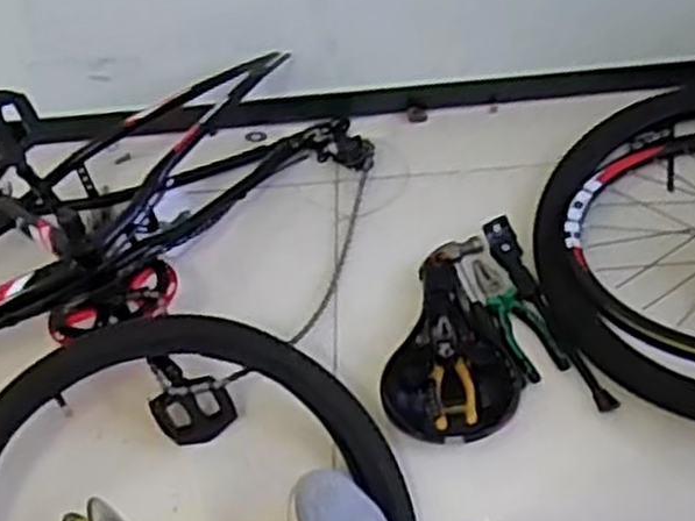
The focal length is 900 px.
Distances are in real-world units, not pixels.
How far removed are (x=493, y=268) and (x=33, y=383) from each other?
1.870 ft

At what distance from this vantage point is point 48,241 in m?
1.15

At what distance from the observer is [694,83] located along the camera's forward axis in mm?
1260

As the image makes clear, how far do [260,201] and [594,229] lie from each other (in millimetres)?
453

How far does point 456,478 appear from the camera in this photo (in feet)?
3.35

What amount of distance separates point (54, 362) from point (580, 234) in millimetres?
640

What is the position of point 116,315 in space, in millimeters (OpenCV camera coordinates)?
(-279, 67, 1096)

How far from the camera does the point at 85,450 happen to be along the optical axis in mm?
1087

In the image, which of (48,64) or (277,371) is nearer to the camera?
(277,371)

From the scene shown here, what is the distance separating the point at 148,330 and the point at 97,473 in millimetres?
188

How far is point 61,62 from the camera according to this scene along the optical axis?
4.584 ft

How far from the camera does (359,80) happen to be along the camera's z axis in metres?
1.29

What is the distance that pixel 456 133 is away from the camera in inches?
51.47

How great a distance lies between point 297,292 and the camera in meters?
1.19

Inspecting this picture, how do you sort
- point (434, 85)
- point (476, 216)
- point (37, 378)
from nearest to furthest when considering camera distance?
point (37, 378) < point (476, 216) < point (434, 85)

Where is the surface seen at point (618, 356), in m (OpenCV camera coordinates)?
(0.319, 0.113, 1.057)

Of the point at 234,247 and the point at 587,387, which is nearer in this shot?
the point at 587,387

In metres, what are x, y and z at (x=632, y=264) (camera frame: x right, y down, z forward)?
(0.338, 0.005, 1.065)

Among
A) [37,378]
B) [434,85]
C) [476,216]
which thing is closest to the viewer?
[37,378]

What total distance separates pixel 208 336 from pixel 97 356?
0.13 metres

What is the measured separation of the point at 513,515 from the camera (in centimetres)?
100.6

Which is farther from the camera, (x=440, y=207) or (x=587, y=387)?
(x=440, y=207)

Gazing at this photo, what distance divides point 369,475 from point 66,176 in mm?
577
